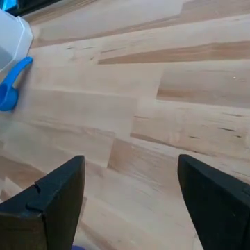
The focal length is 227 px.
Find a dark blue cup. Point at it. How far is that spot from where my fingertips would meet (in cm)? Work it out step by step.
Where the fingertips would meet: at (133, 165), depth: about 10.9 cm
Dark blue cup: at (10, 84), depth: about 46.2 cm
Forward = object depth - fingertip depth = 46.2 - 10.9 = 35.3 cm
Right of the fingertips: about -21.8 cm
Down from the fingertips: about -10.3 cm
Total distance = sqrt(forward^2 + right^2 + down^2) = sqrt(35.3^2 + (-21.8)^2 + (-10.3)^2) = 42.7 cm
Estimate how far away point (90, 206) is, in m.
0.28
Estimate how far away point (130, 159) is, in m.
0.26
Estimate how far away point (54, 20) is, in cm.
44.8
